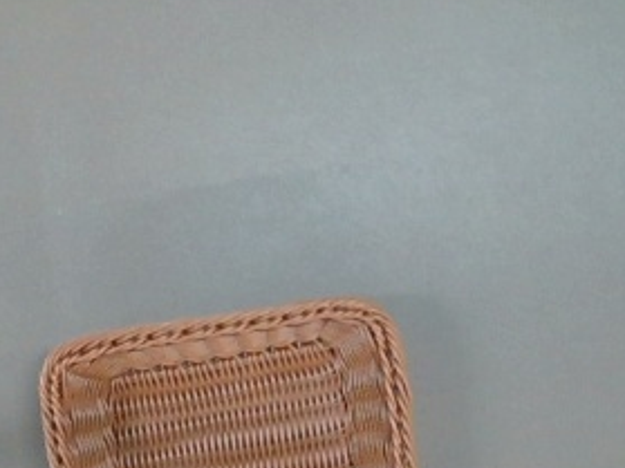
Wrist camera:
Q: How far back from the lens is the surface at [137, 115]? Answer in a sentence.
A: From the lens, the surface at [137, 115] is about 62.6 cm away.
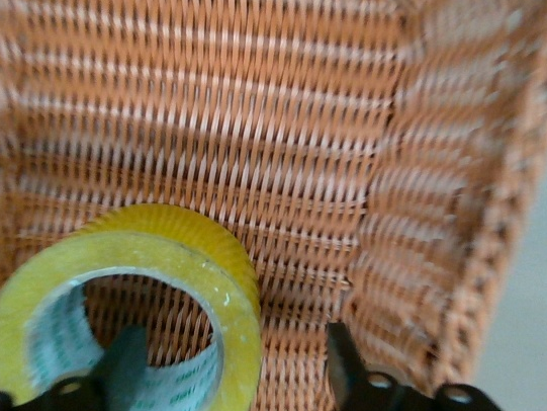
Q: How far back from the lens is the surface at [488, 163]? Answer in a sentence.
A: From the lens, the surface at [488, 163] is about 13.0 cm away.
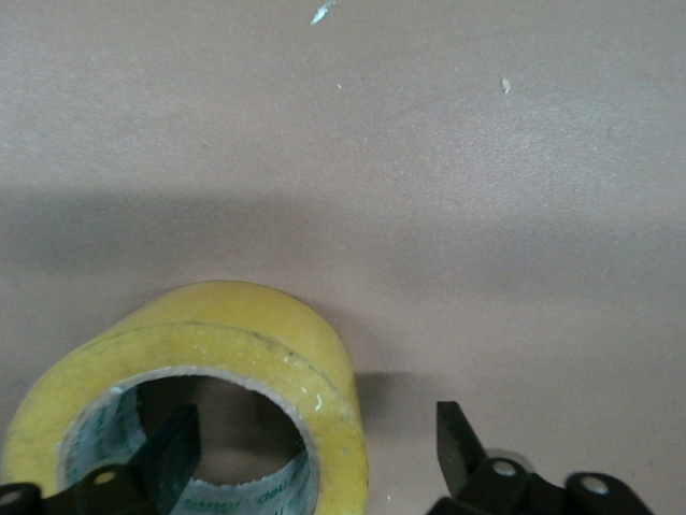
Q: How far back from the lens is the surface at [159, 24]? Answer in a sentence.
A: From the lens, the surface at [159, 24] is about 14.3 cm away.
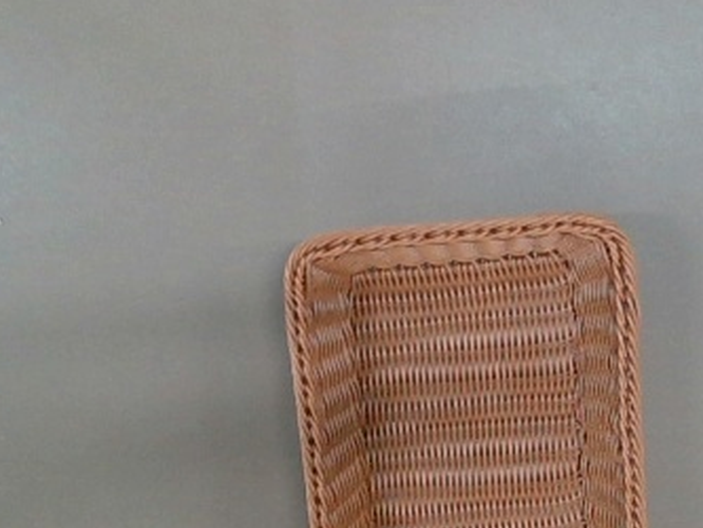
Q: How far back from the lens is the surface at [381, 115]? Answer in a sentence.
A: From the lens, the surface at [381, 115] is about 61.3 cm away.
